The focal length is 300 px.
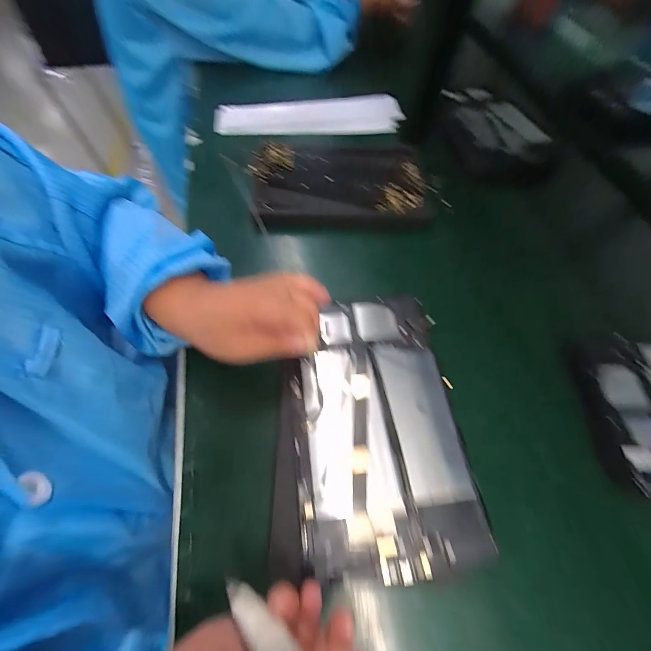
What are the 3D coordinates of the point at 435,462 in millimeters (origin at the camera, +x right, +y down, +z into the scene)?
(95, 119, 259)

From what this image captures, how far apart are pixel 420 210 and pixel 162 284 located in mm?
340

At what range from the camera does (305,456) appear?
260 mm

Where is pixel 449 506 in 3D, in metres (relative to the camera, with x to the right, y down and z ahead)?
(0.100, 0.146, 0.241)

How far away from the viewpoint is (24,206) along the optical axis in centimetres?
19.4

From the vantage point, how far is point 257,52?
0.561 metres

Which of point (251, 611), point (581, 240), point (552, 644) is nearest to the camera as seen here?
point (251, 611)

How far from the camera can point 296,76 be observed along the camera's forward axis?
610mm

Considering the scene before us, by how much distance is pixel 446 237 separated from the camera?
1.381 ft

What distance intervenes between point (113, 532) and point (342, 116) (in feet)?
2.084

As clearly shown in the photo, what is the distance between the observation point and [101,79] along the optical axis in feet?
4.122

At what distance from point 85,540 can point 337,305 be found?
27.8cm

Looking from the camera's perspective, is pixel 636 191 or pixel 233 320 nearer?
pixel 233 320

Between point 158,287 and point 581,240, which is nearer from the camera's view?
point 158,287

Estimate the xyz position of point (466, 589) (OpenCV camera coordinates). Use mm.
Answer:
(173, 325, 366)

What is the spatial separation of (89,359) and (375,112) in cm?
56.4

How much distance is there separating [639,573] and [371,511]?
0.330m

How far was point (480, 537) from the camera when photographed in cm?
22.9

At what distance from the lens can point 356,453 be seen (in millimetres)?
260

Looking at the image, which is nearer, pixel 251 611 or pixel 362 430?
pixel 251 611

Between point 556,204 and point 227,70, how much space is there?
0.767 m

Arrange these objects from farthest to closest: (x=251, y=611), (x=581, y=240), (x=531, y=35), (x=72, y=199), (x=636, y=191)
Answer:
1. (x=531, y=35)
2. (x=581, y=240)
3. (x=636, y=191)
4. (x=72, y=199)
5. (x=251, y=611)

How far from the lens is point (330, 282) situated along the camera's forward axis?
1.634ft
